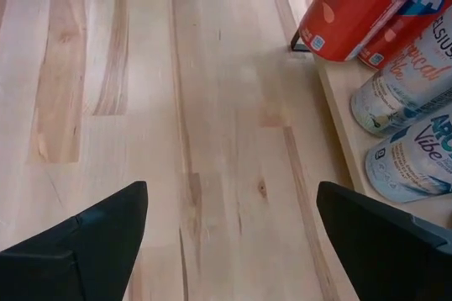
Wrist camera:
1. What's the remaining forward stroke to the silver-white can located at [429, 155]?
75 mm
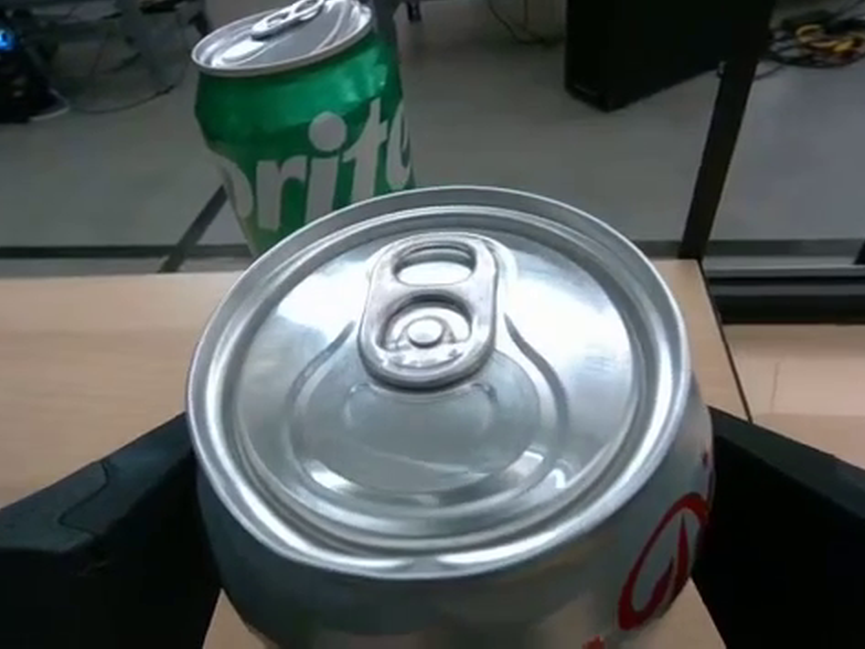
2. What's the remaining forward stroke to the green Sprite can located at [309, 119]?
80 mm
